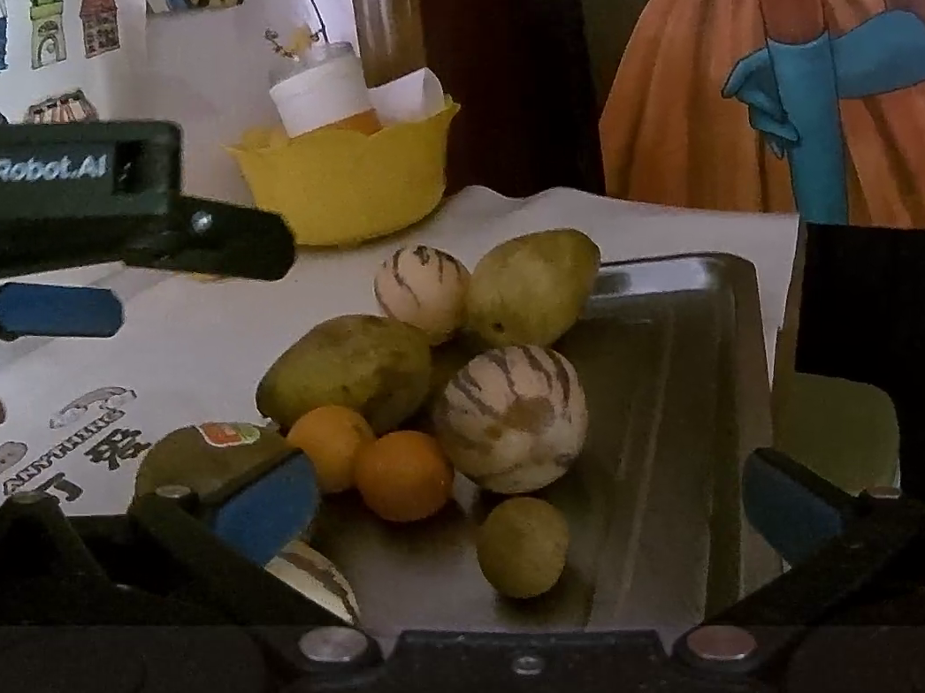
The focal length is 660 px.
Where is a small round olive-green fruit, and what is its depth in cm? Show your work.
Position in the image: (523, 541)
Edges: (477, 538), (566, 556)
Span in the image = √((566 − 477)² + (556 − 538)²) = 91 px
Physical span ≈ 2.5 cm
Distance from the camera = focal length × physical span / span in the image = 660 × 2.5 / 91 = 18.1 cm
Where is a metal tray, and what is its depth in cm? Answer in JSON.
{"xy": [665, 349], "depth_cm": 30.1}
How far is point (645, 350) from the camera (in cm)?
30.5
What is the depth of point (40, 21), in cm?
37.1
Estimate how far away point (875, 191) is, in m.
0.687
